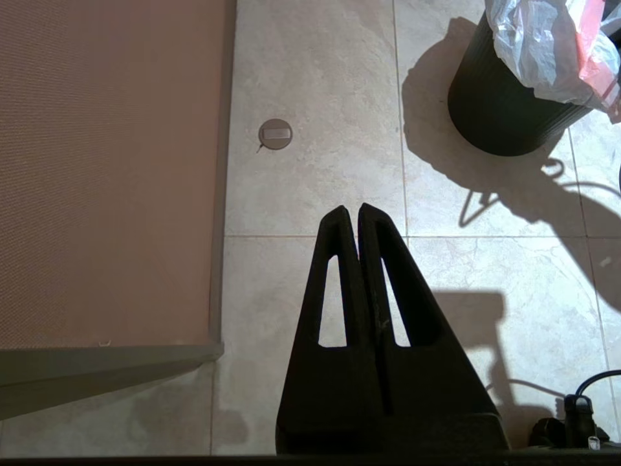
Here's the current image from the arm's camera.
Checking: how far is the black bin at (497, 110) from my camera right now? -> Approx. 64.6 cm
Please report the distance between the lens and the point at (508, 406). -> Approx. 62.8 cm
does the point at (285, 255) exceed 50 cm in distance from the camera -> Yes
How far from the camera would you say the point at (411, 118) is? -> Approx. 79.1 cm
